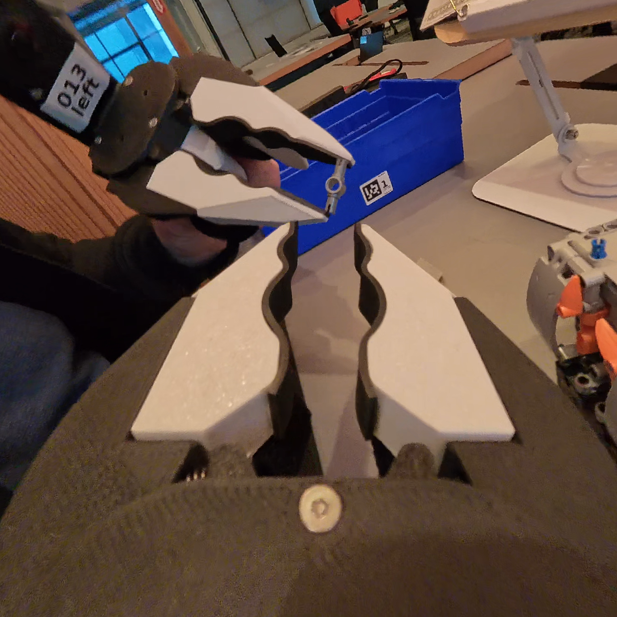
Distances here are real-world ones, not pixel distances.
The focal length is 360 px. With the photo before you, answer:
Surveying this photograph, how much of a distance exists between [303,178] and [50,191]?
1.485 feet

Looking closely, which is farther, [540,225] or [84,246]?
[84,246]

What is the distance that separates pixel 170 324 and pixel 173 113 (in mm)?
157

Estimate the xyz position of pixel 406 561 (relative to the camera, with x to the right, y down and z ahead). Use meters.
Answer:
(0.012, 0.031, 0.049)

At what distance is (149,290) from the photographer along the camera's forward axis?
39.2cm

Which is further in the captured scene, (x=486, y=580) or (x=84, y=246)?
(x=84, y=246)

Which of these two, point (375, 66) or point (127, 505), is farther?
point (375, 66)

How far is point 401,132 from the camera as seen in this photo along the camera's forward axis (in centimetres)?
39.6

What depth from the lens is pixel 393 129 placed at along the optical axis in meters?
0.39

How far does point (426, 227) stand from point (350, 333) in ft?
0.52

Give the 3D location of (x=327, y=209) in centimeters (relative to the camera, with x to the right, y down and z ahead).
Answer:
(0.9, -4.5, 15.6)

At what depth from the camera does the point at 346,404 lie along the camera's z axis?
28.0 centimetres

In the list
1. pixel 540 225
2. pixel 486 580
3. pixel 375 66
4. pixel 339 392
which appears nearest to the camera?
pixel 486 580

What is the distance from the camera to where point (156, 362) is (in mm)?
79

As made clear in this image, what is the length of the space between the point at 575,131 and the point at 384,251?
0.39 metres

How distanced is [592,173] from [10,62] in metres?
0.43

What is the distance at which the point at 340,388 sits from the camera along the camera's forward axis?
0.959 ft

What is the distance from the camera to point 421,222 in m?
0.40

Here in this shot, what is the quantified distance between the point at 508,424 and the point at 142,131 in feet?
0.70

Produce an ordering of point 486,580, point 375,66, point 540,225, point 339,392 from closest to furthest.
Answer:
point 486,580 → point 339,392 → point 540,225 → point 375,66

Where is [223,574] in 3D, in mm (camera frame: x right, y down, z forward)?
(-10, 31, 49)

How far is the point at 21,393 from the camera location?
0.27 meters

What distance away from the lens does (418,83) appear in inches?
17.89
